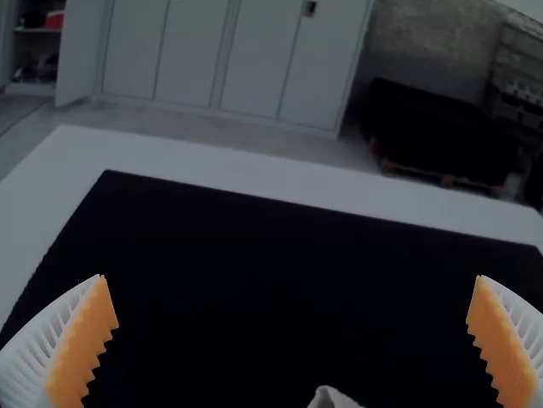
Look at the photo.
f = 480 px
For this photo, is the spot at (535, 135) or the spot at (196, 11) closer to the camera?
The spot at (196, 11) is nearer the lens.

For this photo, is the spot at (237, 27) or the spot at (236, 155) closer to the camera?
The spot at (236, 155) is nearer the lens.

The spot at (384, 30) is less than 9 meters from camera, true?
Yep

